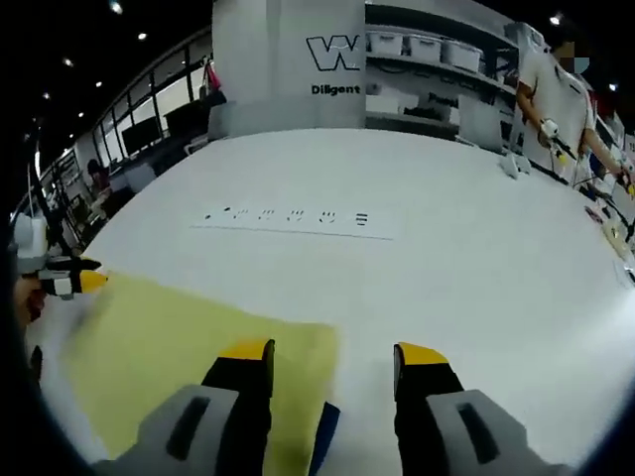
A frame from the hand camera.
Q: Is the worktop at (456, 268) at less than 9 cm from the camera?
A: Nope
Q: What's the depth to the template at (169, 342) in centimetres?
A: It's about 13.4 cm away.
Q: Which sits closer to the camera, the point at (310, 202) or the point at (347, 405), in this frame?
A: The point at (347, 405) is in front.
Q: How much distance separates the camera from the point at (284, 127) in centimetres?
A: That's 205.5 cm.
Q: How far back from the point at (398, 330) is the point at (360, 283) along the optical axis in centimetres?
A: 3.7 cm, approximately.
Q: Depth of the point at (419, 231) from the viewer in centimetres?
A: About 23.6 cm.
Q: Give me the depth of the point at (357, 252). (Unit: centimetres)
A: Maybe 21.5 cm.
